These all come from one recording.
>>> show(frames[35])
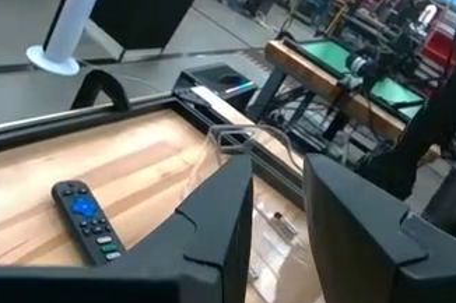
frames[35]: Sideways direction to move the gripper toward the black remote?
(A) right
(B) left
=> B
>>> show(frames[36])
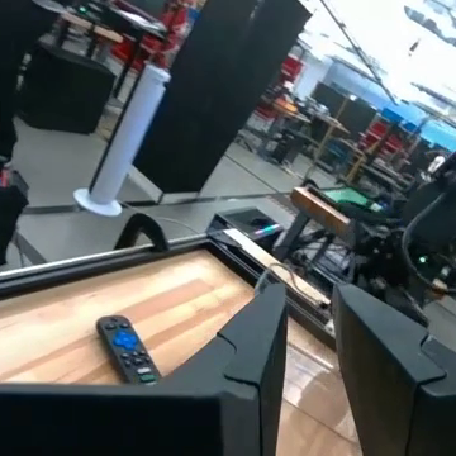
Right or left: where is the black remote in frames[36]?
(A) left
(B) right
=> A
